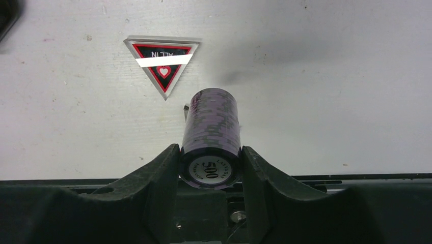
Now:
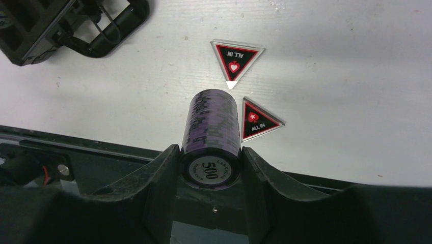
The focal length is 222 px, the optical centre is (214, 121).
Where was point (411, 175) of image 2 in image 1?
[374, 159]
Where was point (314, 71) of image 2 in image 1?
[265, 65]
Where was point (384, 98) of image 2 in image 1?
[347, 86]
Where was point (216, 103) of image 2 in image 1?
moved
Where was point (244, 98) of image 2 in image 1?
[186, 106]
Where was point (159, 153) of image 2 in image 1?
[97, 181]
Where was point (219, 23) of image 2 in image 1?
[131, 12]
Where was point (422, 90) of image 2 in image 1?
[384, 73]
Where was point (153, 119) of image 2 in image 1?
[76, 146]
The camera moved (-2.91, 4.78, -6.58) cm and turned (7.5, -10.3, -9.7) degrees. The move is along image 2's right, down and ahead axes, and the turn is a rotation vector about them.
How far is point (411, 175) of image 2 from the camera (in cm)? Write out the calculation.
Match in image 1: (374, 159)
Lens distortion: small
Corrected for the turn = (374, 159) rotated by (-7.5, 10.3, 9.7) degrees = (440, 236)
Disparity in y = 236 - 175 = 61 px
Pixels from centre = 236 - 121 = 115 px
Depth = (focal length * move down - pixels from centre * move ahead) / disparity = (222 * 4.78 - 115 * (-6.58)) / 61 = (1061.16 - (-756.7)) / 61 = 1817.86 / 61 = 29.8 cm
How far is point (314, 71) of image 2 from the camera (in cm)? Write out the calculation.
Match in image 1: (265, 65)
Lens distortion: small
Corrected for the turn = (265, 65) rotated by (-7.5, 10.3, 9.7) degrees = (314, 106)
Disparity in y = 106 - 71 = 35 px
Pixels from centre = 106 - 121 = -15 px
Depth = (focal length * move down - pixels from centre * move ahead) / disparity = (222 * 4.78 - (-15) * (-6.58)) / 35 = (1061.16 - 98.7) / 35 = 962.46 / 35 = 27.5 cm
